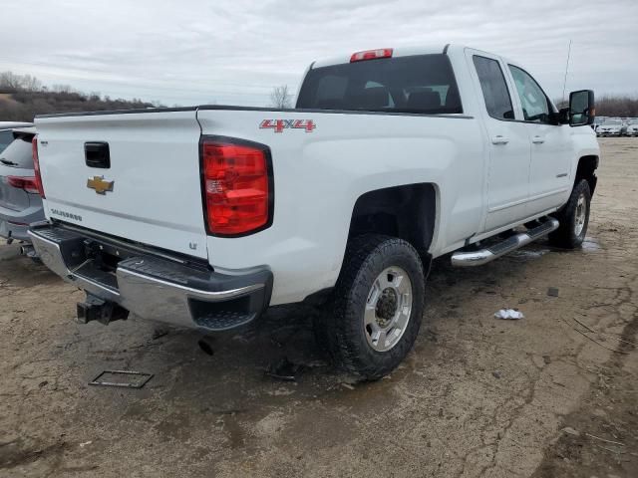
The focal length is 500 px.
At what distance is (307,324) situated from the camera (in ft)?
13.3

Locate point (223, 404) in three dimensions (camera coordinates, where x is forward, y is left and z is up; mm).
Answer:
(2941, 555, -967)

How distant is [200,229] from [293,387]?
1.30m

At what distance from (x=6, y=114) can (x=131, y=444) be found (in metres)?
16.0

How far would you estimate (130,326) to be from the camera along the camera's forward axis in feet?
13.4

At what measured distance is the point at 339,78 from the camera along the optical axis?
15.3ft

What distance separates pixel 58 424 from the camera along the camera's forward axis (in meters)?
2.77

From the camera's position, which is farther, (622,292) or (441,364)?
(622,292)

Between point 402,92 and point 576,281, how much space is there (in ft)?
8.83

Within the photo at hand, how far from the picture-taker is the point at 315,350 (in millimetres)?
3609

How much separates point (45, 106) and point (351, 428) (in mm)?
14938

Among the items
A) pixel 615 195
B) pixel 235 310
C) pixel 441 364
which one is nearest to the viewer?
pixel 235 310

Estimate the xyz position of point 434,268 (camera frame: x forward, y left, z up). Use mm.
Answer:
(5570, -1270, -324)

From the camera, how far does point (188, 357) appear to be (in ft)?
11.6

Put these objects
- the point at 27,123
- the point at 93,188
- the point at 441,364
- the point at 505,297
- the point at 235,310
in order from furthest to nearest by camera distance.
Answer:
the point at 27,123, the point at 505,297, the point at 441,364, the point at 93,188, the point at 235,310

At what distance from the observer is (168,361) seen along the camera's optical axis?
347 centimetres

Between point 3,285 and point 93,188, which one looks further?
point 3,285

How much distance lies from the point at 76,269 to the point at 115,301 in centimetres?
48

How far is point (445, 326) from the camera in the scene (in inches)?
158

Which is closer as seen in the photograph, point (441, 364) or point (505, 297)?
point (441, 364)

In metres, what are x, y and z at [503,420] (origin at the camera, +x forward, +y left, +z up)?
(2.74, -1.00, -0.99)

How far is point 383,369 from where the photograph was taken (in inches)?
122

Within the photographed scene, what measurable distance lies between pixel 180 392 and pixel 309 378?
31.3 inches
